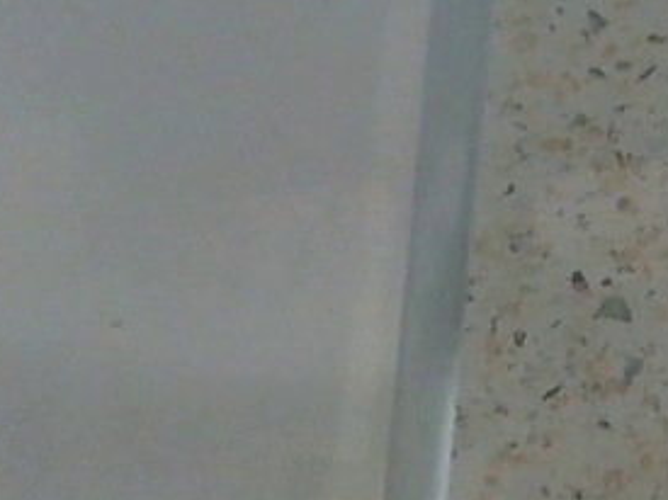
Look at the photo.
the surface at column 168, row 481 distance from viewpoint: 16.2 cm
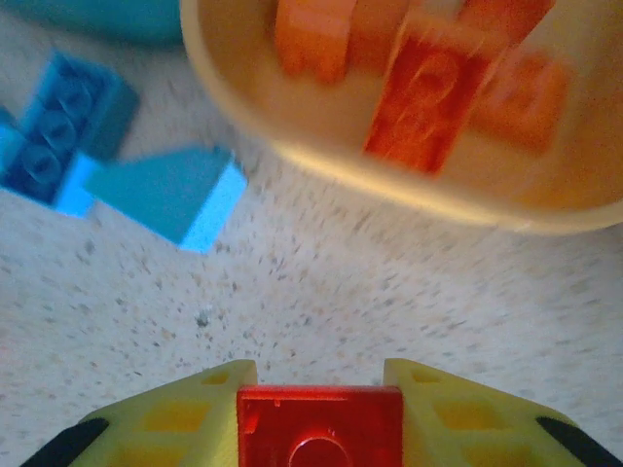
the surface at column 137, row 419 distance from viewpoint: 6.4 cm
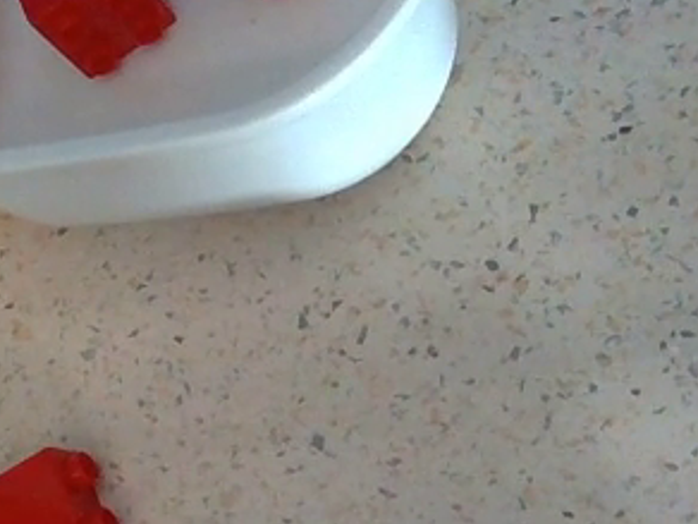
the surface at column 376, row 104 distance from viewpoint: 20.3 cm
